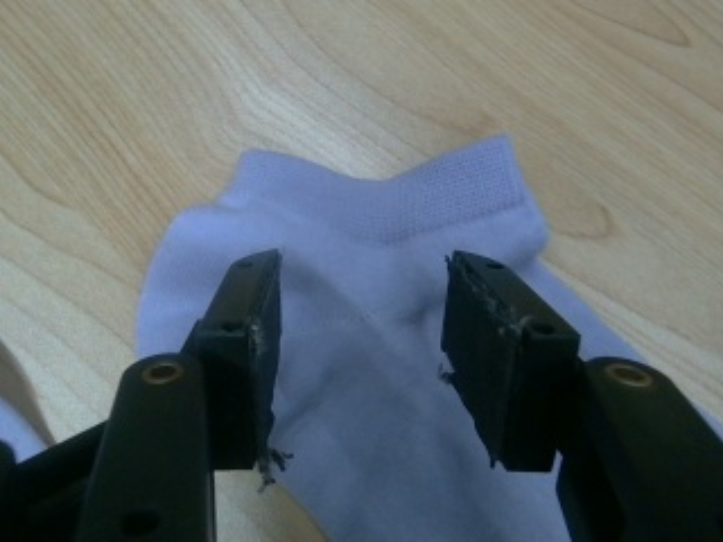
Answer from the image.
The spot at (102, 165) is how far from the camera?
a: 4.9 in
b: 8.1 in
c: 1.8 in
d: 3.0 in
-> a: 4.9 in
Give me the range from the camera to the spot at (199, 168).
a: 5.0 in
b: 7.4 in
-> a: 5.0 in
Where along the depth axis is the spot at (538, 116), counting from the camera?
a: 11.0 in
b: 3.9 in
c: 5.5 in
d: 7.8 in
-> c: 5.5 in
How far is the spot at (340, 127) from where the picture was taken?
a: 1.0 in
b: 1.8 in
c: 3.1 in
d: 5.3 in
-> d: 5.3 in
